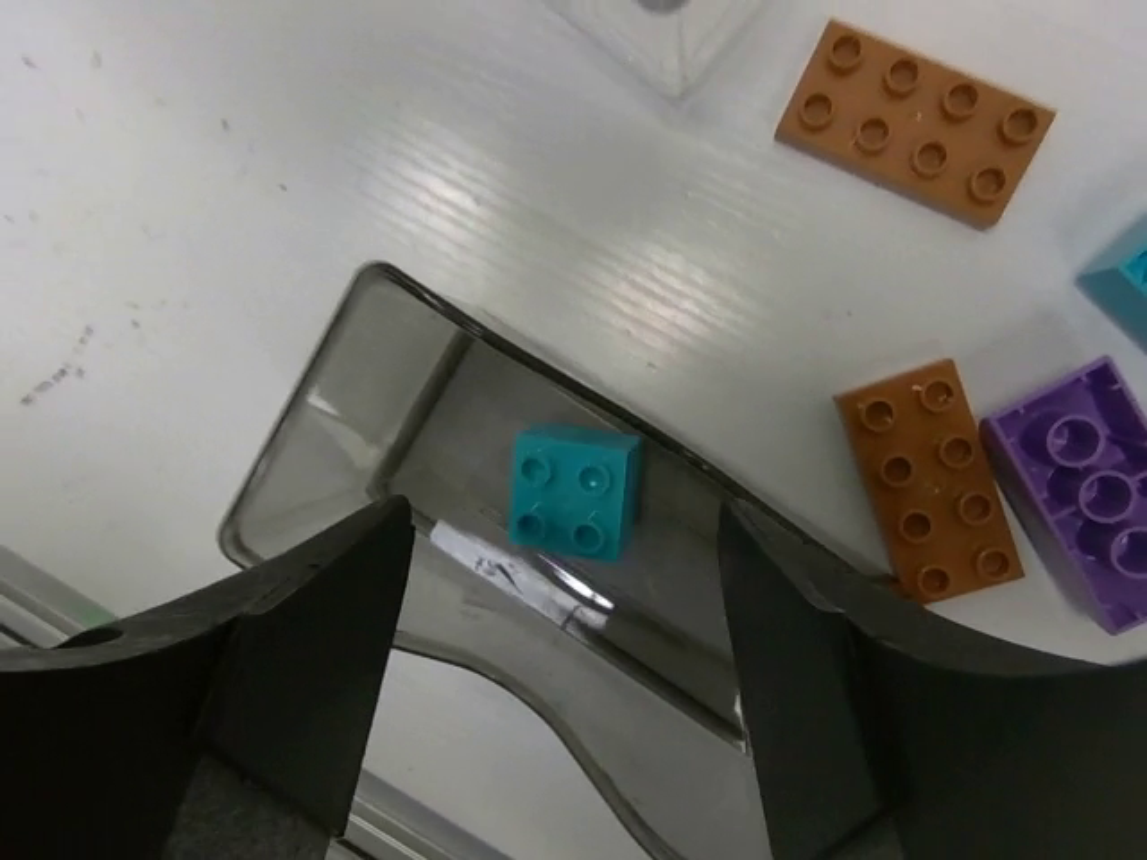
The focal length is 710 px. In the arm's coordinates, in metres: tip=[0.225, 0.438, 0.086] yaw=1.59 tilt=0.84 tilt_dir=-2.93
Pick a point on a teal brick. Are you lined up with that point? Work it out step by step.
Teal brick: at (576, 473)
Where the gripper would land, going straight down: (598, 489)
Error right in the picture ~ -0.007 m
Error up in the picture ~ 0.003 m
Picture right, in the arm's axes = (cos(yaw), sin(yaw)) = (cos(1.59), sin(1.59)) = (-0.019, 1.000)
Picture up, in the arm's axes = (-sin(yaw), cos(yaw)) = (-1.000, -0.019)
Move = error right * picture right + error up * picture up = -0.007 * (-0.019, 1.000) + 0.003 * (-1.000, -0.019) = (-0.003, -0.007) m
New position = tip + move = (0.225, 0.438) + (-0.003, -0.007) = (0.222, 0.431) m
Length of the move = sqrt((-0.003)**2 + (-0.007)**2) = 0.008 m
Lined up (within 0.02 m)? 0.008 < 0.02, so yes
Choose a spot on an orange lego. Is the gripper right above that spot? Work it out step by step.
Orange lego: at (938, 135)
Where the gripper would land, going straight down: (598, 489)
Error right in the picture ~ 0.086 m
Error up in the picture ~ 0.093 m
Picture right, in the arm's axes = (cos(yaw), sin(yaw)) = (cos(1.59), sin(1.59)) = (-0.019, 1.000)
Picture up, in the arm's axes = (-sin(yaw), cos(yaw)) = (-1.000, -0.019)
Move = error right * picture right + error up * picture up = 0.086 * (-0.019, 1.000) + 0.093 * (-1.000, -0.019) = (-0.095, 0.084) m
New position = tip + move = (0.225, 0.438) + (-0.095, 0.084) = (0.130, 0.522) m
Length of the move = sqrt((-0.095)**2 + 0.084**2) = 0.127 m
Lined up (within 0.02 m)? 0.127 >= 0.02, so no
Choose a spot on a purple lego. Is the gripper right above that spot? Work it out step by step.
Purple lego: at (1065, 447)
Where the gripper would land, going straight down: (598, 489)
Error right in the picture ~ 0.116 m
Error up in the picture ~ 0.013 m
Picture right, in the arm's axes = (cos(yaw), sin(yaw)) = (cos(1.59), sin(1.59)) = (-0.019, 1.000)
Picture up, in the arm's axes = (-sin(yaw), cos(yaw)) = (-1.000, -0.019)
Move = error right * picture right + error up * picture up = 0.116 * (-0.019, 1.000) + 0.013 * (-1.000, -0.019) = (-0.015, 0.116) m
New position = tip + move = (0.225, 0.438) + (-0.015, 0.116) = (0.210, 0.554) m
Length of the move = sqrt((-0.015)**2 + 0.116**2) = 0.117 m
Lined up (within 0.02 m)? 0.117 >= 0.02, so no
